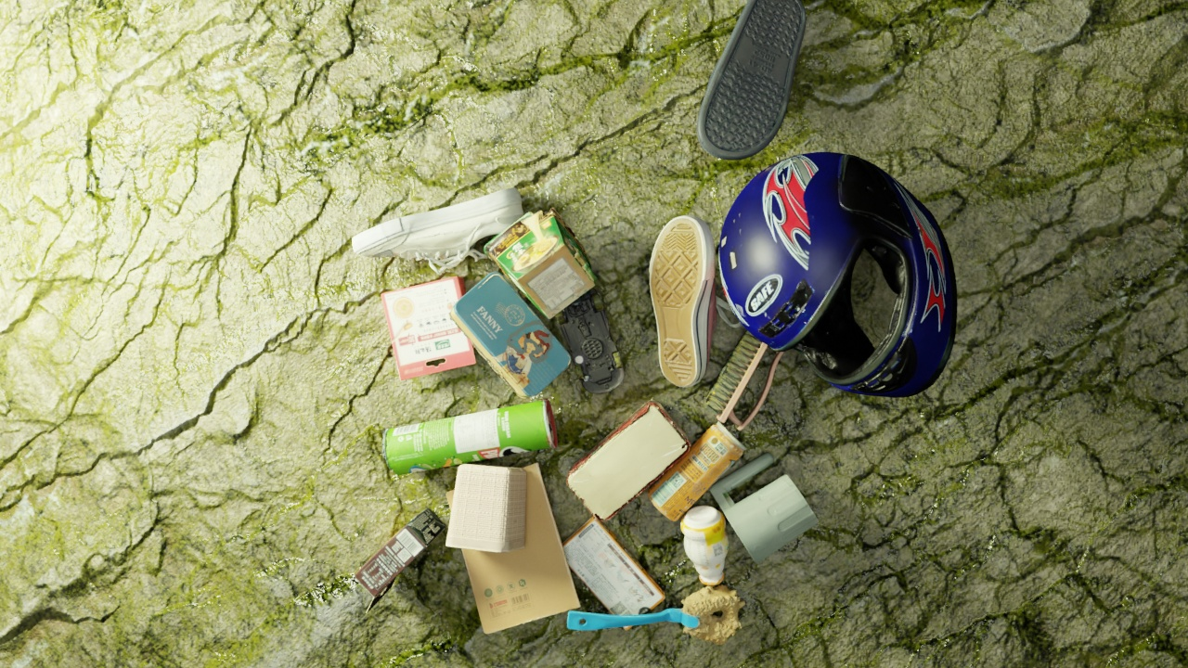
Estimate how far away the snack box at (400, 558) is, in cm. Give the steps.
Opposite edges: (445, 524), (367, 608)
True size ~ 16.0 cm
Size in the image = sqrt((445 - 367)**2 + (608 - 524)**2) = 115 px
Focal length ~ 850 px
Depth = focal length * true size / size in the image = 850 * 16.0 / 115 = 118.3 cm
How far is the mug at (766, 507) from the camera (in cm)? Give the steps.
Opposite edges: (740, 467), (789, 542)
True size ~ 12.4 cm
Size in the image = sqrt((789 - 740)**2 + (542 - 467)**2) = 90 px
Depth = focal length * true size / size in the image = 850 * 12.4 / 90 = 117.1 cm
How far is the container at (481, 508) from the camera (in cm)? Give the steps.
Opposite edges: (486, 465), (486, 551)
True size ~ 11.9 cm
Size in the image = 551 - 465 = 86 px
Depth = focal length * true size / size in the image = 850 * 11.9 / 86 = 117.6 cm
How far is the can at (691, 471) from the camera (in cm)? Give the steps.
Opposite edges: (732, 434), (658, 510)
True size ~ 14.9 cm
Size in the image = sqrt((732 - 658)**2 + (510 - 434)**2) = 106 px
Depth = focal length * true size / size in the image = 850 * 14.9 / 106 = 119.5 cm
